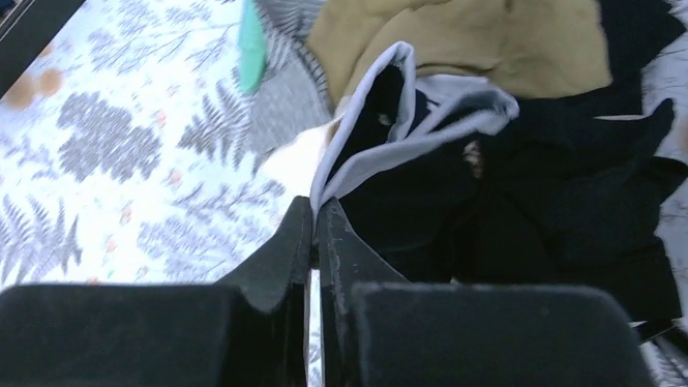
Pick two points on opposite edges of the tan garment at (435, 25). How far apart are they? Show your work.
Real size ≈ 19.5 cm
Opposite edges: (312, 29), (598, 21)
Size in the image = √((598 - 312)² + (29 - 21)²) = 286 px
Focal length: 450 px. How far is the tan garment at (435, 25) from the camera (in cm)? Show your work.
Distance = focal length × real size / size in the image = 450 × 19.5 / 286 = 30.7 cm
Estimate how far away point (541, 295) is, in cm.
3.3
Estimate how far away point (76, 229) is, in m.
0.44
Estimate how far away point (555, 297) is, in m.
0.03
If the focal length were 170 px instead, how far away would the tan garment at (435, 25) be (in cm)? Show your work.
Distance = focal length × real size / size in the image = 170 × 19.5 / 286 = 11.6 cm
